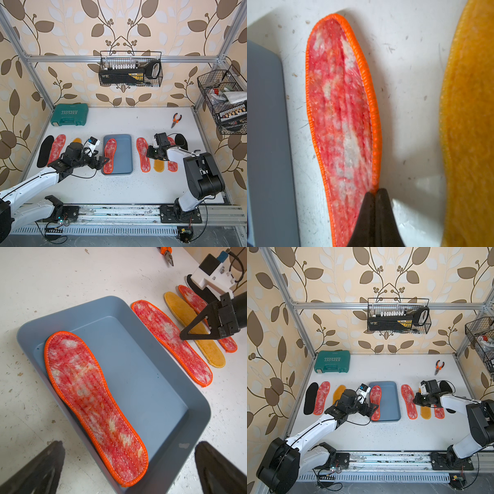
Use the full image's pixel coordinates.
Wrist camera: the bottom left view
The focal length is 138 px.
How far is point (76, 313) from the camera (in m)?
0.233
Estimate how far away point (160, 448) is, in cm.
21.4
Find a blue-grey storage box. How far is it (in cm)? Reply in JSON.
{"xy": [168, 383], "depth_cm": 26.5}
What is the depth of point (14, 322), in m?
0.223
